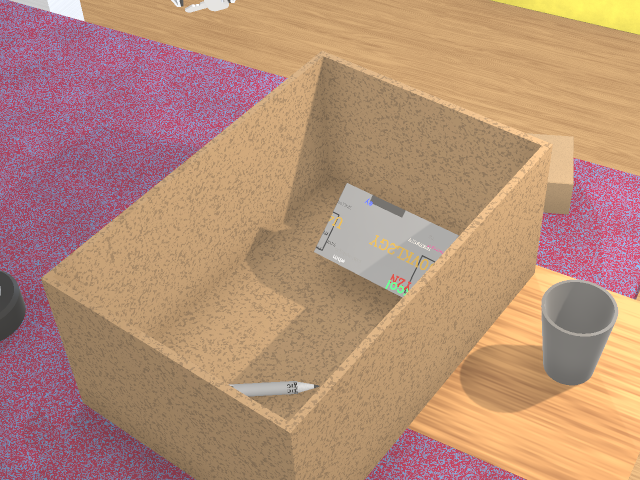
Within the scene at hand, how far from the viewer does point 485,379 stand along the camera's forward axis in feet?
3.248

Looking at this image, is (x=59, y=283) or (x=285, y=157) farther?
(x=285, y=157)

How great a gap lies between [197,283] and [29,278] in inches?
7.41

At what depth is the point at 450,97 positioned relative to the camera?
2695 millimetres

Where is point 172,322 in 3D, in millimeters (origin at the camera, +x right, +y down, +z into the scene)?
(-144, 81, 1047)

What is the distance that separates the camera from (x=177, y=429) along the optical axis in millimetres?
885

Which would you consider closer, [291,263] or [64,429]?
[64,429]

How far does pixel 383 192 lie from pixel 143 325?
0.985 feet

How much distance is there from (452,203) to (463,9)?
199.7cm

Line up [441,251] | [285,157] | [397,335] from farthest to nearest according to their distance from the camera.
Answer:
[285,157] → [441,251] → [397,335]

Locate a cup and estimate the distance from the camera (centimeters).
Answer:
(575, 316), 98.5 centimeters

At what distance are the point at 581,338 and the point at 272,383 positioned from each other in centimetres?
27.9

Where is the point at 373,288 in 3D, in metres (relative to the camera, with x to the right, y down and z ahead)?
(0.054, 0.049, 1.072)

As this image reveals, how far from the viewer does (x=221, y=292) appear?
1.078m

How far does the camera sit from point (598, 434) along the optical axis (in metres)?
0.942

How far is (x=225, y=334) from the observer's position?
103.9 cm

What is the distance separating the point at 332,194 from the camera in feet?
3.847

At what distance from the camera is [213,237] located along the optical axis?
3.425ft
